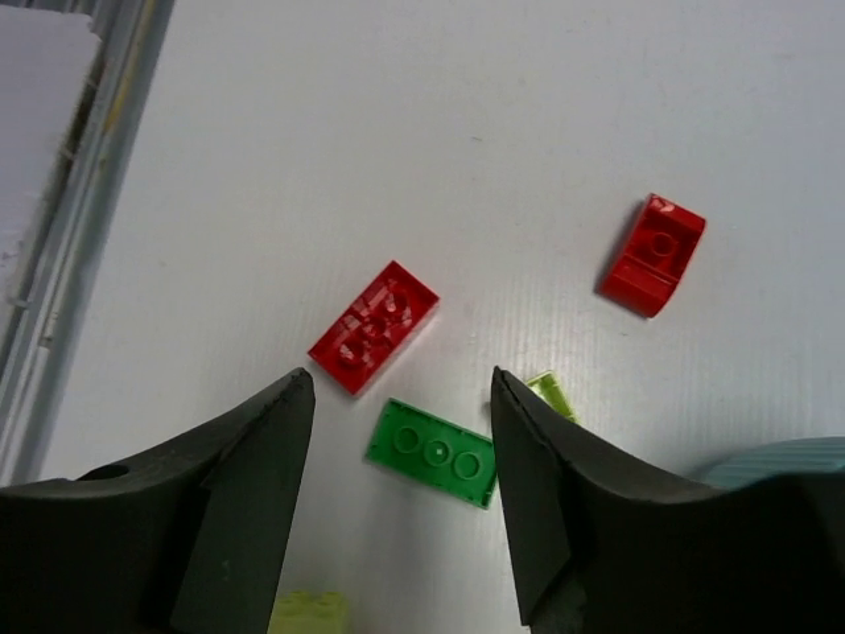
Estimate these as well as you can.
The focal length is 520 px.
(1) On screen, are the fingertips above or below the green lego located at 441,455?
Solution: In the photo, the fingertips are above the green lego located at 441,455.
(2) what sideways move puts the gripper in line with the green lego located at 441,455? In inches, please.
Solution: 0.6 in right to line up with the green lego located at 441,455.
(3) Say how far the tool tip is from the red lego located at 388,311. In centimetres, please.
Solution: Something like 11.1 cm.
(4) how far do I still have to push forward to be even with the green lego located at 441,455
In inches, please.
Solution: Approx. 1.2 in.
